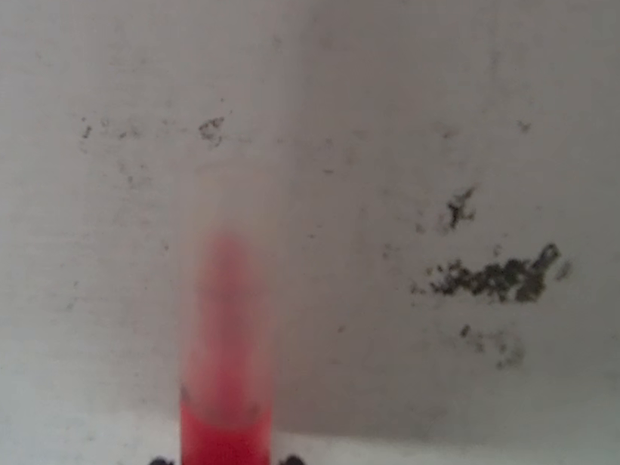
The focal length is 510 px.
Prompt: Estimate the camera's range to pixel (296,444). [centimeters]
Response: roughly 11.3 cm

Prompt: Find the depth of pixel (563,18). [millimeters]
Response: roughly 106 mm

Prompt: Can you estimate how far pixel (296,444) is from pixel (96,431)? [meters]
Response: roughly 0.043 m

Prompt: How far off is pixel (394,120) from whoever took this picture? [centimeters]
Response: roughly 10.6 cm

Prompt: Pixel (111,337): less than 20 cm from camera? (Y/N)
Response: Y

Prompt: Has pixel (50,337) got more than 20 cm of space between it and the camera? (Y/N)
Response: N

